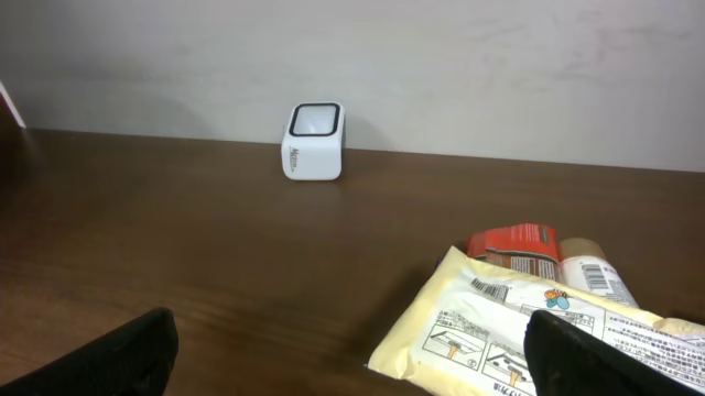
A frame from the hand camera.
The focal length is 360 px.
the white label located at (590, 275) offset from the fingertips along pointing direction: 15.6 centimetres
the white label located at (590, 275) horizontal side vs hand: Right
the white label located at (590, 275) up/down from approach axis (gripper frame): Down by 10.0 centimetres
